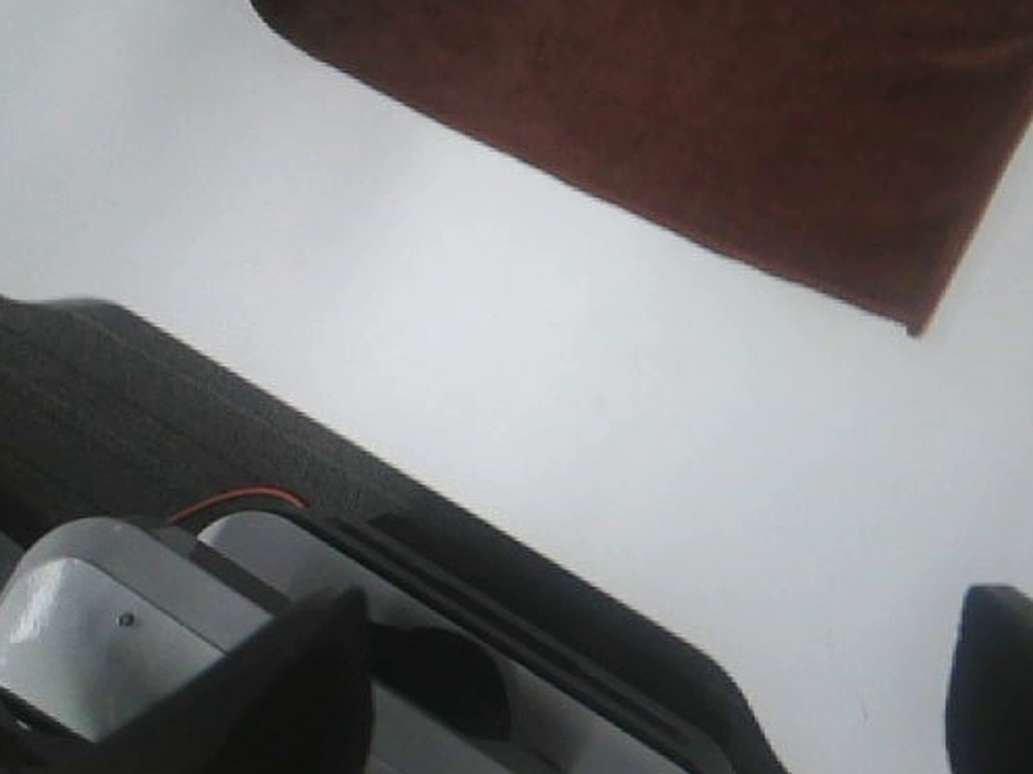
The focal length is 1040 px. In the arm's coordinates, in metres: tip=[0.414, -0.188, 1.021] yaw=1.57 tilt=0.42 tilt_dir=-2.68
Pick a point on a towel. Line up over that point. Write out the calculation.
Towel: pixel (699, 75)
Spot straight below the gripper: (784, 481)
Error right in the image ~ -0.034 m
Error up in the image ~ 0.159 m
Image right, in the arm's axes = (cos(yaw), sin(yaw)) = (cos(1.57), sin(1.57)) = (0.001, 1.000)
Image up, in the arm's axes = (-sin(yaw), cos(yaw)) = (-1.000, 0.001)
Move = error right * image right + error up * image up = -0.034 * (0.001, 1.000) + 0.159 * (-1.000, 0.001) = (-0.159, -0.034) m
New position = tip + move = (0.414, -0.188) + (-0.159, -0.034) = (0.255, -0.222) m
Distance to move = sqrt((-0.159)**2 + (-0.034)**2) = 0.163 m
Lined up to begin with (within 0.02 m)? 0.163 >= 0.02, so no
